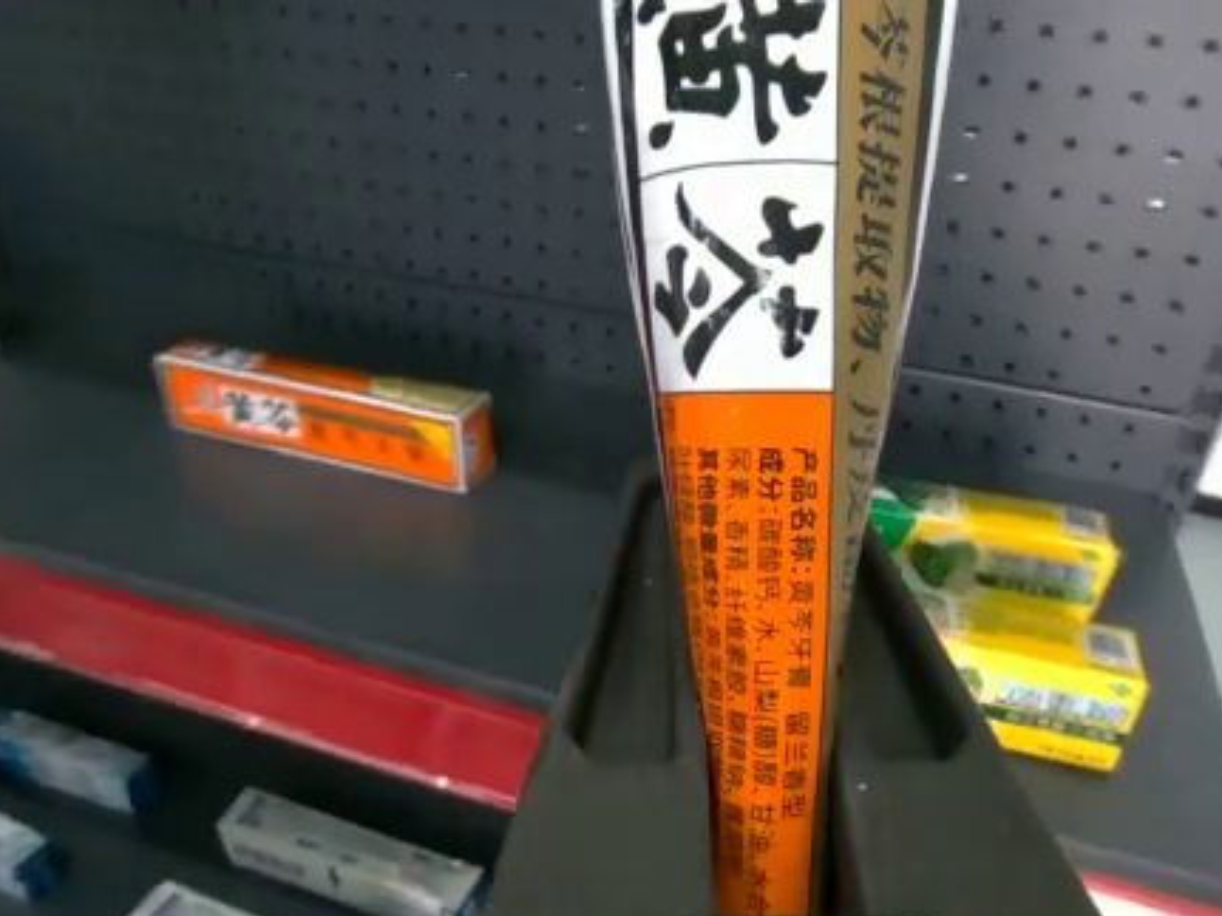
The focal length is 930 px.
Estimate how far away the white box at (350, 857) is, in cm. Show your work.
Actual span ≈ 5.3 cm
Edge pixels: (336, 899), (360, 830)
Span in the image = sqrt((360 - 336)^2 + (899 - 830)^2) = 73 px
Depth = focal length * actual span / span in the image = 930 * 5.3 / 73 = 67.5 cm
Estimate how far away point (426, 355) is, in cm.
64.4
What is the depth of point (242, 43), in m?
0.59
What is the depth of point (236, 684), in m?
0.38
